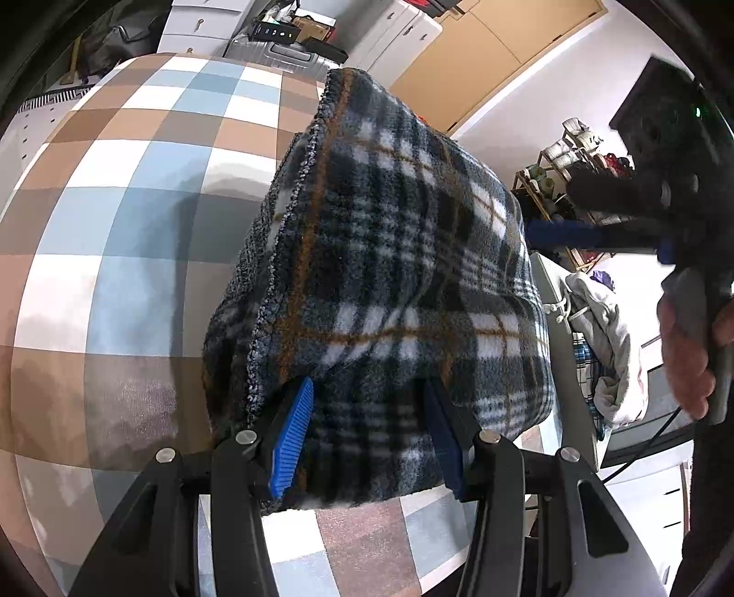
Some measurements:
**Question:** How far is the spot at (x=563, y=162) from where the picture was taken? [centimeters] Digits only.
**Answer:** 102.8

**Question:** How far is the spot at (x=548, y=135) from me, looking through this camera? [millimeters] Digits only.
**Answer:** 1213

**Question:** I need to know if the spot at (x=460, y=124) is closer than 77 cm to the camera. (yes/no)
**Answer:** No.

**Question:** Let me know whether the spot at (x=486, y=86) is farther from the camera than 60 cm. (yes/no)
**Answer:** Yes.

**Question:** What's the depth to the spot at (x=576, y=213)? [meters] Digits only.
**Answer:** 1.074

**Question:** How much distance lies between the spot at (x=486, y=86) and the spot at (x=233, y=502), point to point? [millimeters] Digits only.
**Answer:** 2216

